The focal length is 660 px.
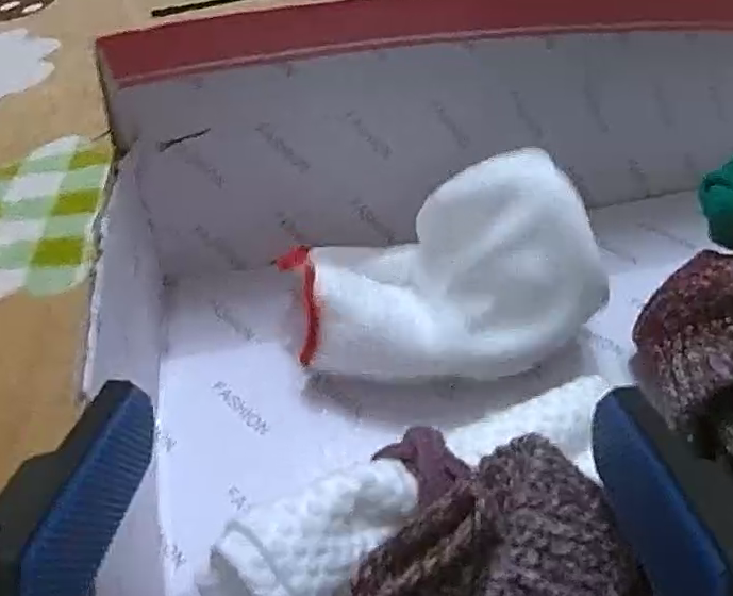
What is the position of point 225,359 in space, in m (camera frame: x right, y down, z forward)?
(-0.042, 0.019, 0.192)

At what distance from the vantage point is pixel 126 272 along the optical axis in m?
0.167

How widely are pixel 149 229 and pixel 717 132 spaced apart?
0.213 meters

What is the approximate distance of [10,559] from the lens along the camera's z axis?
0.222ft

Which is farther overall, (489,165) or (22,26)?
(22,26)

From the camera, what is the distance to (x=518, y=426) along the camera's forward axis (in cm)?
14.4

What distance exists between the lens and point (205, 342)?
19.7 cm

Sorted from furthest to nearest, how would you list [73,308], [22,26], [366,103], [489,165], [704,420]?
[22,26] > [73,308] > [366,103] > [489,165] > [704,420]

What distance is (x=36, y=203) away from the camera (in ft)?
0.848

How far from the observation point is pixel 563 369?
7.27 inches

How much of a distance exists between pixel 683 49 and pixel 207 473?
0.199 m

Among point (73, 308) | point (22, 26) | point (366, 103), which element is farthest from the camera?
point (22, 26)

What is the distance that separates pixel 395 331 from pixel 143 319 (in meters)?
0.072

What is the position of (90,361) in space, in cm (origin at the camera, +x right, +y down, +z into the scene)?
(-5.7, 1.4, 12.8)

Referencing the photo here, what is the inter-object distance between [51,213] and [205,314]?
0.340 ft

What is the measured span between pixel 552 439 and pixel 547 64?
0.374 feet

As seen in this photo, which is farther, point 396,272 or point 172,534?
point 396,272

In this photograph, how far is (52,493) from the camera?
80 mm

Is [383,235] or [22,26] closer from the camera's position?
[383,235]

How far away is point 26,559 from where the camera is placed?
6.9 centimetres

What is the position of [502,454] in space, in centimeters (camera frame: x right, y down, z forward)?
(2.6, 3.1, 12.2)

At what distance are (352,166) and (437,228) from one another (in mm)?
44

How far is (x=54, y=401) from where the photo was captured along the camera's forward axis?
182mm
